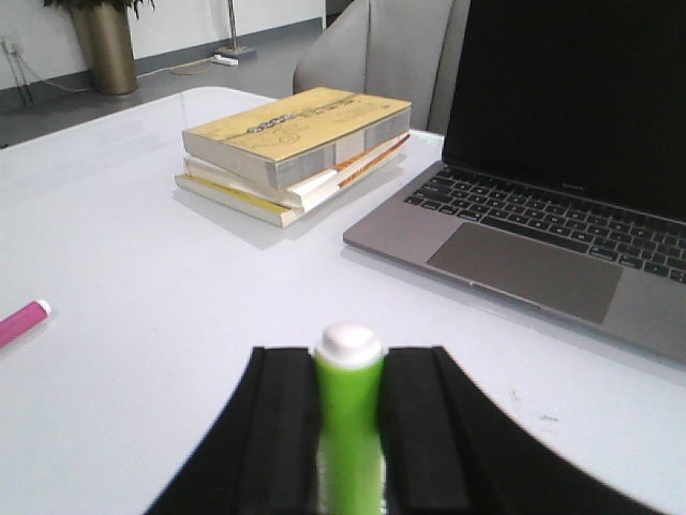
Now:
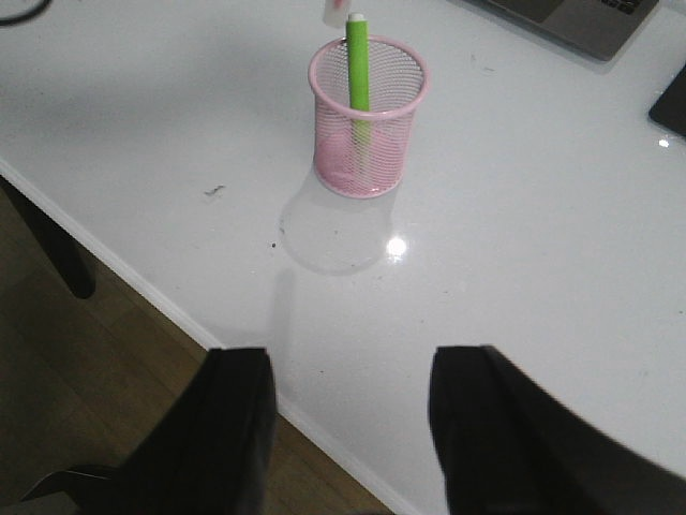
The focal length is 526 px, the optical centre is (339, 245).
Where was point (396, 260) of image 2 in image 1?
out of view
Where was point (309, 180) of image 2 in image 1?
out of view
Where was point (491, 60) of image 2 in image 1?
[547, 401]
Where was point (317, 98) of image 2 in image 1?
out of view
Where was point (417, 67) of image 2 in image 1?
out of view
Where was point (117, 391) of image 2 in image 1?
out of view
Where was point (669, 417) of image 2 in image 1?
out of view
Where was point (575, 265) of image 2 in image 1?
out of view
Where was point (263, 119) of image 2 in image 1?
out of view
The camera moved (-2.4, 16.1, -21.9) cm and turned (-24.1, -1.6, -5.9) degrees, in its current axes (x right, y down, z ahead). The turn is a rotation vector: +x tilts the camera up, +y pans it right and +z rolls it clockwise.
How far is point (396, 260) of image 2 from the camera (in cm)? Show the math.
Same point in image 1: out of view, so can't triangulate
Depth ≈ 41.9 cm
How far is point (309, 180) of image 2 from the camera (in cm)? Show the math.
Same point in image 1: out of view, so can't triangulate
Depth ≈ 45.8 cm
